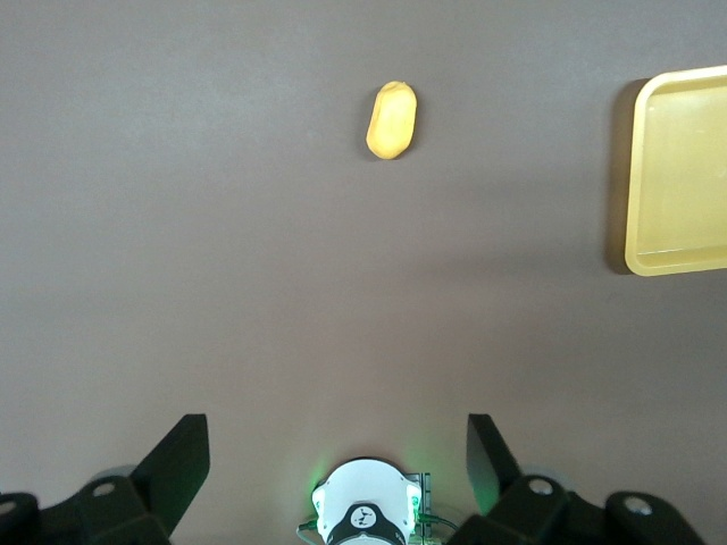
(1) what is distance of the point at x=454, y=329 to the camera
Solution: The z-distance from the camera to the point at x=454, y=329 is 654mm.
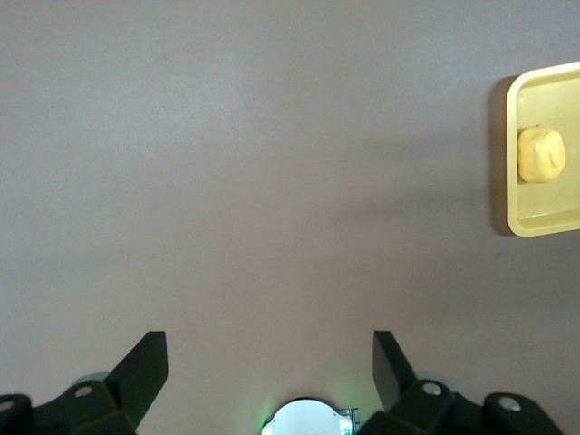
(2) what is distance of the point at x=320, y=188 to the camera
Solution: The z-distance from the camera to the point at x=320, y=188 is 586mm.
